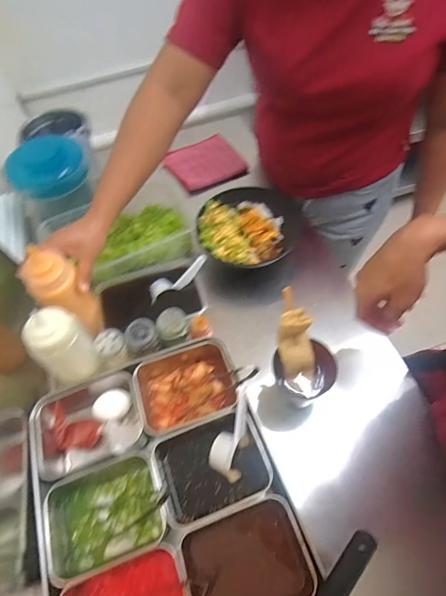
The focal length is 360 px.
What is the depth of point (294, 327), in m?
0.454
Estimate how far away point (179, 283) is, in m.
0.589
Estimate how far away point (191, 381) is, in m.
0.489
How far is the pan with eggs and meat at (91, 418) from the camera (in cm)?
50.2
